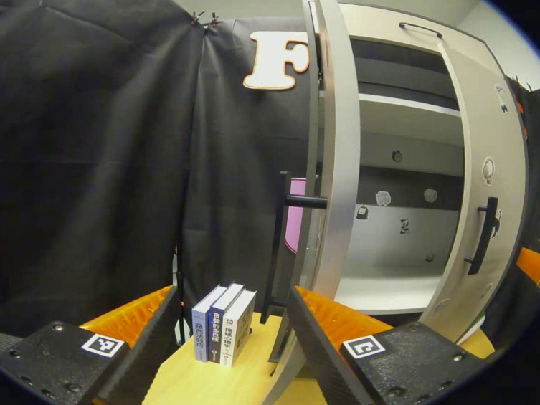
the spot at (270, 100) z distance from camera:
683 mm
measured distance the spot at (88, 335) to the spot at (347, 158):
161 mm
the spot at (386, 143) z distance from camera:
592 mm
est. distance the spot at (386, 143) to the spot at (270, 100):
400 mm
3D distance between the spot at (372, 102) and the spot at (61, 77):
614 mm
